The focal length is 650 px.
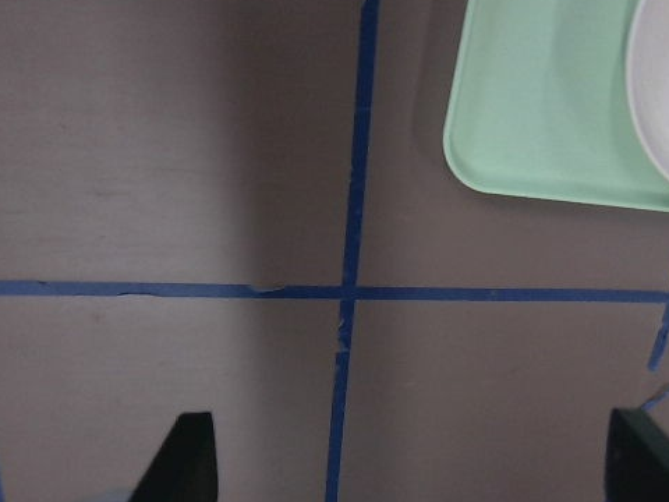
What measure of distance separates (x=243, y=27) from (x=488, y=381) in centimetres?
29.4

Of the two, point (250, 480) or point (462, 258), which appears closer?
point (462, 258)

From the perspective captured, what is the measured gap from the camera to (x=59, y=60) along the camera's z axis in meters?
0.357

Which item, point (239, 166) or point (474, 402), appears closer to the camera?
point (239, 166)

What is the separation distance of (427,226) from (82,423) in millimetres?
268

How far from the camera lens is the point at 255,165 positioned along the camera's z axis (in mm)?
391

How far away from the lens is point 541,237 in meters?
0.432

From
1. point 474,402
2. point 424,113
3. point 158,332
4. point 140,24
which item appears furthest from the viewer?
point 474,402

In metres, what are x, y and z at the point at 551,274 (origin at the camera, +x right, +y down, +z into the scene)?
(0.150, 0.016, 0.444)

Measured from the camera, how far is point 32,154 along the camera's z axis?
374mm

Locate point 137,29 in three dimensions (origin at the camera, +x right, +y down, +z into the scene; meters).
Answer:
(-0.105, -0.118, 0.355)

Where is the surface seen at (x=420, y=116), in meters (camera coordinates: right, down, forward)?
(0.051, -0.080, 0.390)

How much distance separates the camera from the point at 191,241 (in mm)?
405

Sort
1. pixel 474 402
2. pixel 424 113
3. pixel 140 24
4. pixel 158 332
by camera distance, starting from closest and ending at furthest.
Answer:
pixel 140 24, pixel 424 113, pixel 158 332, pixel 474 402

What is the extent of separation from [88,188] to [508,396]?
32.3cm

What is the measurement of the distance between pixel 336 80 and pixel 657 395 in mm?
350

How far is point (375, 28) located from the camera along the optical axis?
36.7cm

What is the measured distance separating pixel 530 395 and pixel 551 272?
102 millimetres

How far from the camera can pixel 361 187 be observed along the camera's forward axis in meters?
0.404

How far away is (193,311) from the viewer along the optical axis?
424 millimetres

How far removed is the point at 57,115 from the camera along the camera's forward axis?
0.368 metres

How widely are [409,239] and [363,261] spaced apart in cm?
3.3
